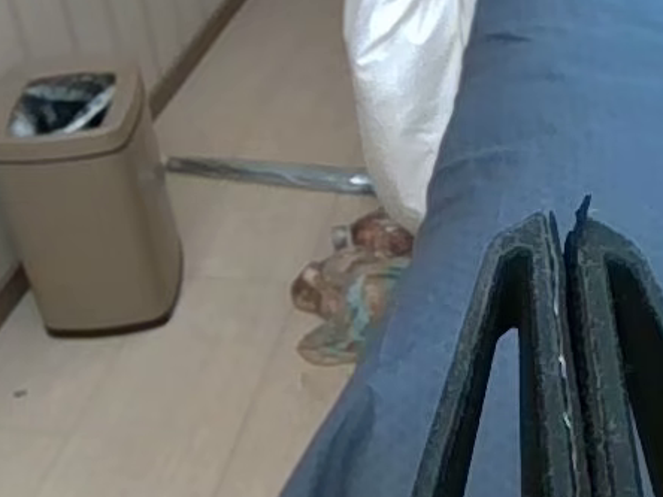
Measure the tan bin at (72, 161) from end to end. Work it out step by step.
Physical span ≈ 33.0 cm
Endpoints: (50, 63), (112, 332)
Span in pixels = √((112 - 50)² + (332 - 63)²) = 276 px
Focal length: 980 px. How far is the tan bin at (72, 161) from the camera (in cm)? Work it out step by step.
Distance = focal length · physical span / span in pixels = 980 · 33.0 / 276 = 117.2 cm
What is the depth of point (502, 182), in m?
0.498
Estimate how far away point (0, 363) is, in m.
1.140
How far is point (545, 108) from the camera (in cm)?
54.4
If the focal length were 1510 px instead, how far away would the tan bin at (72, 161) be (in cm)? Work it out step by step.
Distance = focal length · physical span / span in pixels = 1510 · 33.0 / 276 = 180.5 cm
